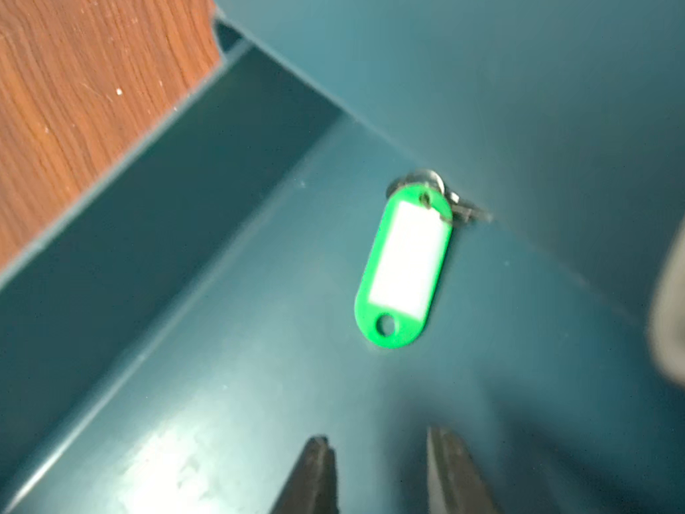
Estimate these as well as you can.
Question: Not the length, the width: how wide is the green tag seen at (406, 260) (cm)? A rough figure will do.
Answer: 2 cm

